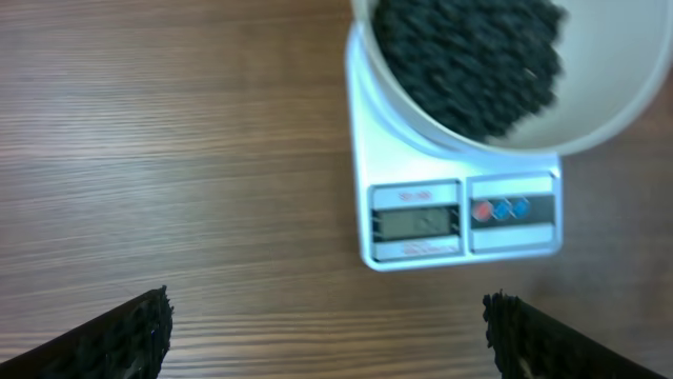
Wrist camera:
> Check whether the display at <415, 222> lies right of the TCP.
1. No
2. Yes
2
> Estimate the distance between the camera and the display at <415, 222>.
1. 16.9 inches
2. 9.7 inches
2
